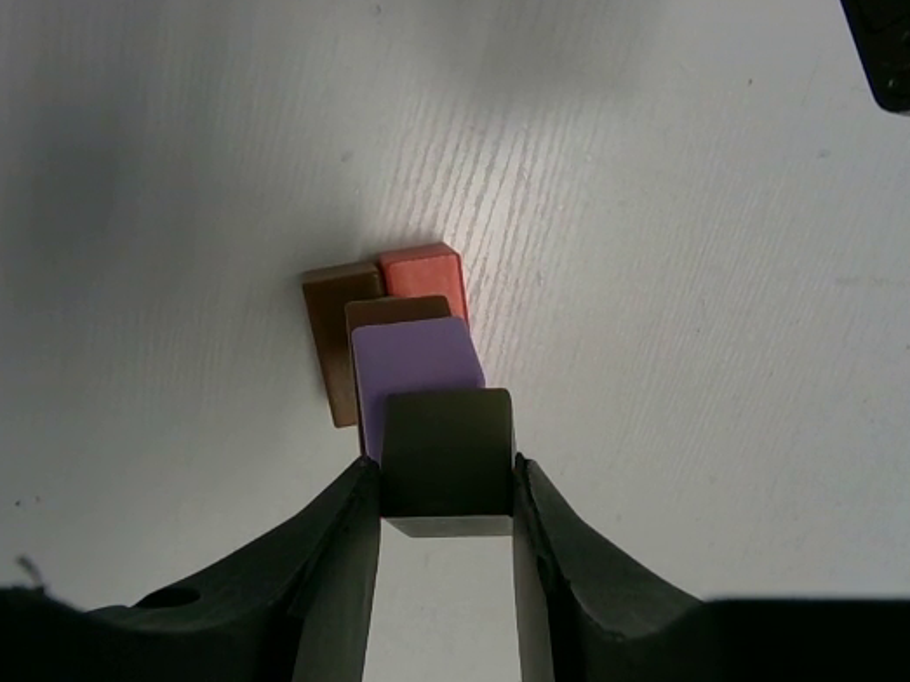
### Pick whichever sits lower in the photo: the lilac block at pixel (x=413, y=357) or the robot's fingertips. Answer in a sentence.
In the photo, the robot's fingertips appear lower than the lilac block at pixel (x=413, y=357).

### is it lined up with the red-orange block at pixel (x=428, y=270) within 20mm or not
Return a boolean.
false

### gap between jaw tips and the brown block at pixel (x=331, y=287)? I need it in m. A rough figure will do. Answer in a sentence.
From the fingertips, the distance to the brown block at pixel (x=331, y=287) comes to 0.13m.

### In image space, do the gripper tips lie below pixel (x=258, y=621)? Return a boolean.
False.

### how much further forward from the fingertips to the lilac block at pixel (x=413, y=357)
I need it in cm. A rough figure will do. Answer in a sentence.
In the gripper's forward direction, the gap from the tips to the lilac block at pixel (x=413, y=357) measures 3cm.

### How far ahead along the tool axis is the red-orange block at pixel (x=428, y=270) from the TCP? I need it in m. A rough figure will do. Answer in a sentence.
Along where the gripper points, the separation between its tips and the red-orange block at pixel (x=428, y=270) is 0.12m.

